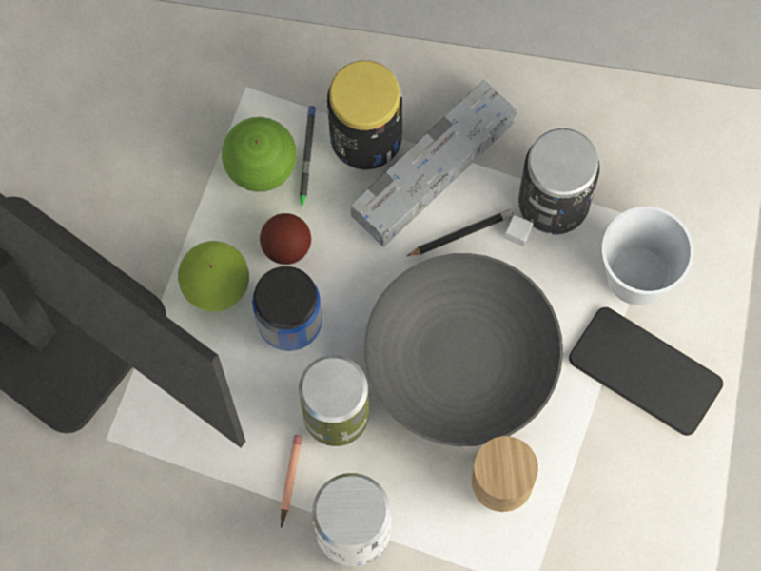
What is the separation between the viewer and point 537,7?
10.023ft

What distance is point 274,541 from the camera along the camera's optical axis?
217.4 cm

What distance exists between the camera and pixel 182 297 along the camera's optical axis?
2.242m

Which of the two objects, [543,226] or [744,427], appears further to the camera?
[744,427]

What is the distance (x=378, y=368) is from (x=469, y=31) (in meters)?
0.966

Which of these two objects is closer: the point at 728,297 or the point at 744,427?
the point at 728,297

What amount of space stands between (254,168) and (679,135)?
0.446 m

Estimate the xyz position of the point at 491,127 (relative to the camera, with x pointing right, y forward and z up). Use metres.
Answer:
(0.113, 2.248, 0.162)

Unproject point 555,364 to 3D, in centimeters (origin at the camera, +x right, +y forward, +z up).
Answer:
(17.3, 218.3, -7.8)

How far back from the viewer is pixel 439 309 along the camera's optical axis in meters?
2.231

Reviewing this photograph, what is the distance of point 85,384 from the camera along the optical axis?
220.7 cm

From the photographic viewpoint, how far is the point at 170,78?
2.306 m

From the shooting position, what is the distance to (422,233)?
88.92 inches

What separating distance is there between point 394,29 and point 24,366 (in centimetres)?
101.5

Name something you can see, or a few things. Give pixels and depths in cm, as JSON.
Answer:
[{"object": "bowl", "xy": [463, 349], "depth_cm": 222.1}, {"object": "pen", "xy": [290, 477], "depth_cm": 218.2}]

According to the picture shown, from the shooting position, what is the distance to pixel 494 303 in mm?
2227

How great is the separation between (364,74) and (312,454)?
38.1 centimetres

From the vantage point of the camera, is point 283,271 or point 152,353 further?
point 283,271
